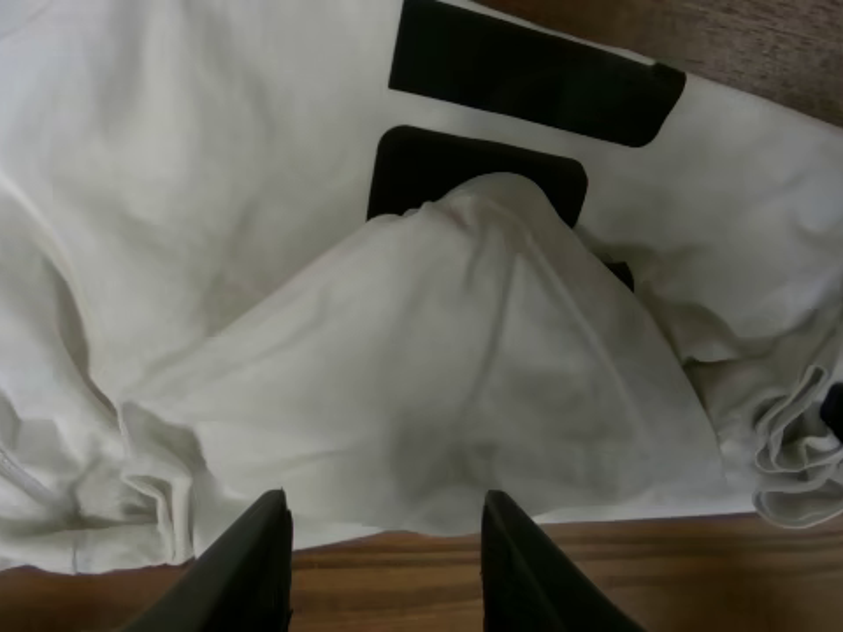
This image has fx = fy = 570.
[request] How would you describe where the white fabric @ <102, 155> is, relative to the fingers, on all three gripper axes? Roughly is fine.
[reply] Roughly 71mm to the left, 46mm up and 74mm forward.
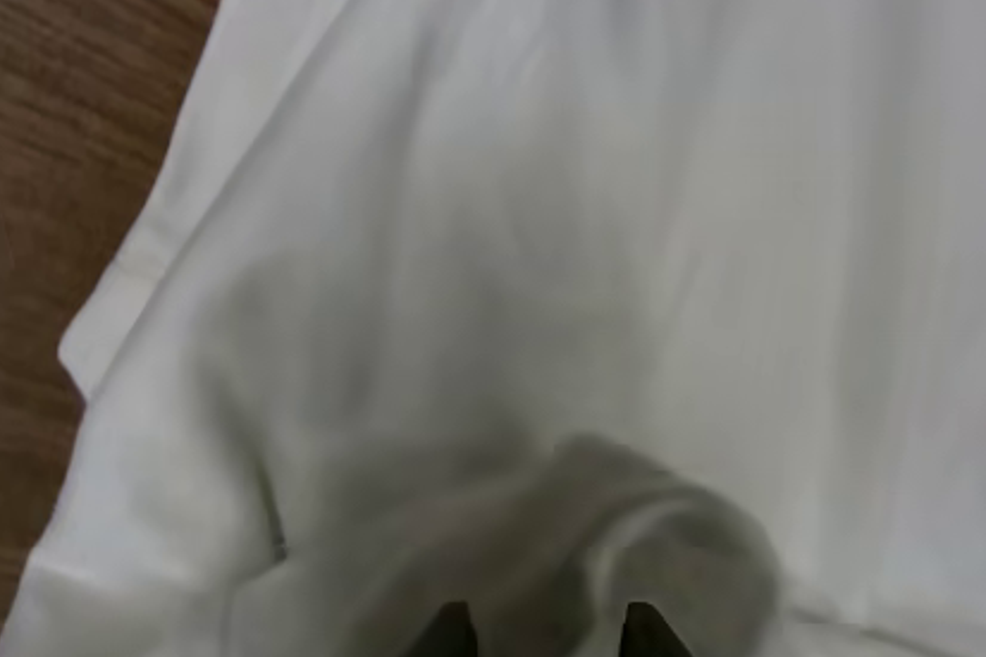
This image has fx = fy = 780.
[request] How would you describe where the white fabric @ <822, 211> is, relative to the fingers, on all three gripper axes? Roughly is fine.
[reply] Roughly 62mm to the right, 26mm up and 106mm forward.
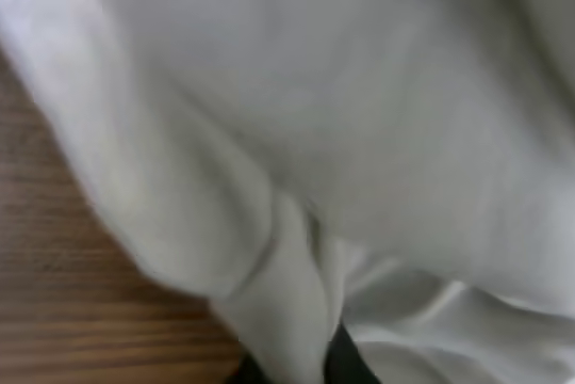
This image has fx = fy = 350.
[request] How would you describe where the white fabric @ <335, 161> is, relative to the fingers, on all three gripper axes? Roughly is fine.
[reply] Roughly 7mm to the right, 43mm up and 4mm forward.
